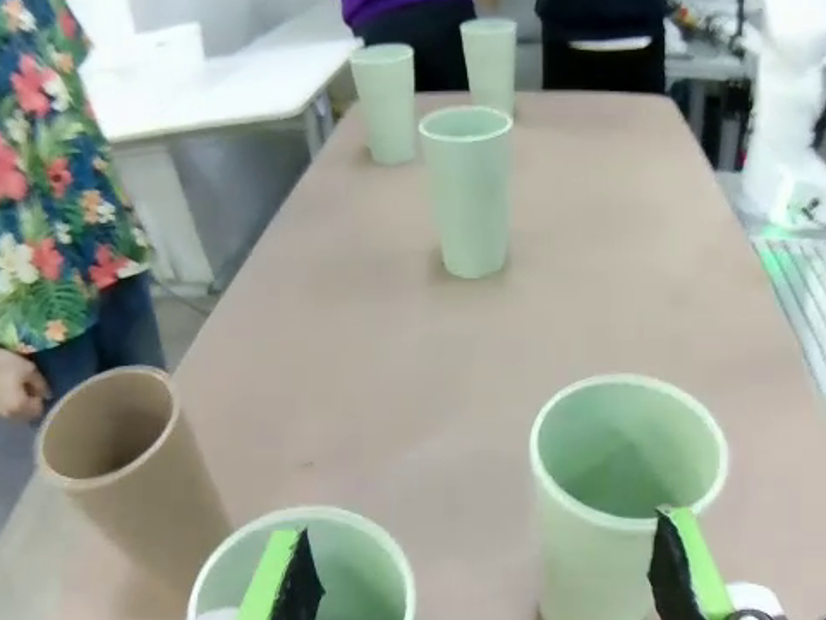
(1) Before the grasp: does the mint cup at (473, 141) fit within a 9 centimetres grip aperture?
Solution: Yes.
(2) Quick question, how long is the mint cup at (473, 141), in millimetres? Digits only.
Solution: 175
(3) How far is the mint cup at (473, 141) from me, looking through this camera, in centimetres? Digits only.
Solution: 53.2
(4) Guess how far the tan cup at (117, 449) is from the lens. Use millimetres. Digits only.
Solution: 348
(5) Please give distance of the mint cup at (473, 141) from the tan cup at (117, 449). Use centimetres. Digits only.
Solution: 38.4
